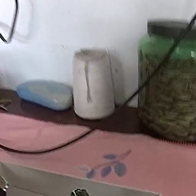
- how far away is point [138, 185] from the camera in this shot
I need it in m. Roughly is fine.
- 0.25 metres
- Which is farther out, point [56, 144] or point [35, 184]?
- Point [56, 144]
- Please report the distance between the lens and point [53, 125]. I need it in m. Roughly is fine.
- 0.38 metres
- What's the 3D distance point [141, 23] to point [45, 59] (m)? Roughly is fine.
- 0.22 metres
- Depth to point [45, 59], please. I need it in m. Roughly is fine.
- 0.48 metres
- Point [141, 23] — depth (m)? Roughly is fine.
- 0.36 metres
